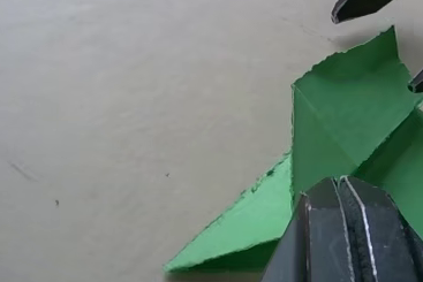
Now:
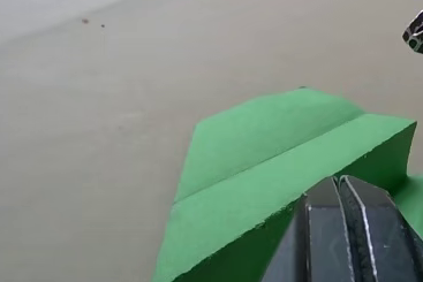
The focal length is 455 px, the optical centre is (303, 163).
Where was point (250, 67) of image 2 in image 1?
out of view
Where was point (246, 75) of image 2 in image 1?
out of view
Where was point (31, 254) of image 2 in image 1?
out of view
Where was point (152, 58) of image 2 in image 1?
out of view
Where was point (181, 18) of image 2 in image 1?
out of view
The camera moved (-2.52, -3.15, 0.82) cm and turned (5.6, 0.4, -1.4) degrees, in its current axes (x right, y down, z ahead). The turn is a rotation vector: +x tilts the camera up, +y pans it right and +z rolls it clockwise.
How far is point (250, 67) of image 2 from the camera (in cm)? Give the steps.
Match in image 1: out of view, so can't triangulate
Estimated depth ≈ 23.2 cm
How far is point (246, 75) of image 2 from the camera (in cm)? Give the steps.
Match in image 1: out of view, so can't triangulate
Estimated depth ≈ 22.7 cm
